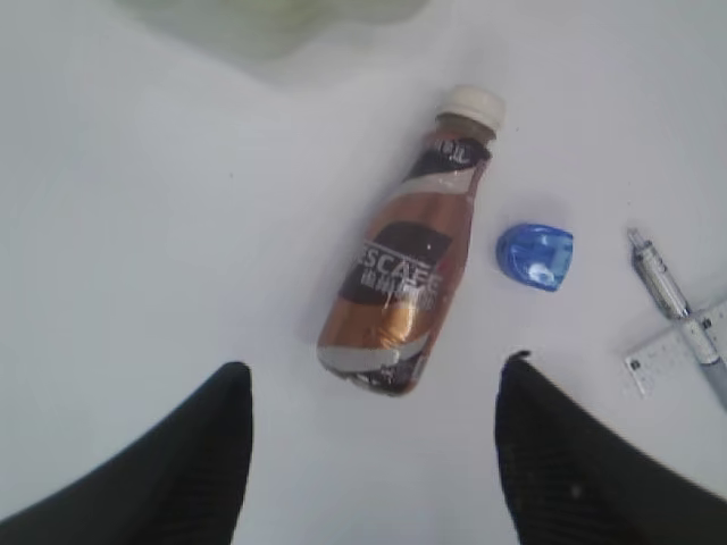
The coffee bottle, length end to end? No need to be exact. Reply in plain English.

Around 160 millimetres long.

How wide is the coffee bottle, so I know how far to open the claw? No need to be exact. Reply in plain English.

roughly 53 millimetres

Need the closer of the coffee bottle and the blue pencil sharpener to the camera. Reply in plain English.

Closer: the coffee bottle

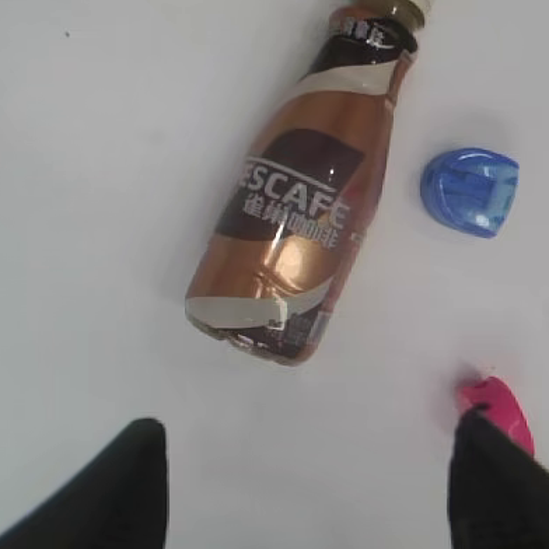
How wide is the blue pencil sharpener, so I know how far to open the claw? No need to be exact. Reply in plain English.

roughly 42 millimetres

Need the closer of the coffee bottle and the blue pencil sharpener to the camera. Reply in plain English.

Closer: the coffee bottle

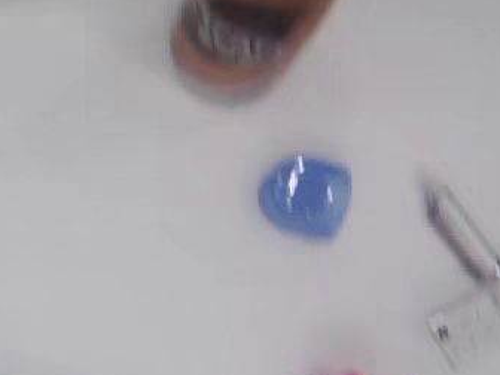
How wide is the blue sharpener, so I know how far to open the claw? No need to be exact. Reply in plain English.

roughly 41 millimetres

Need the closer of the bottle and the blue sharpener to the camera. Reply in plain English.

Closer: the bottle

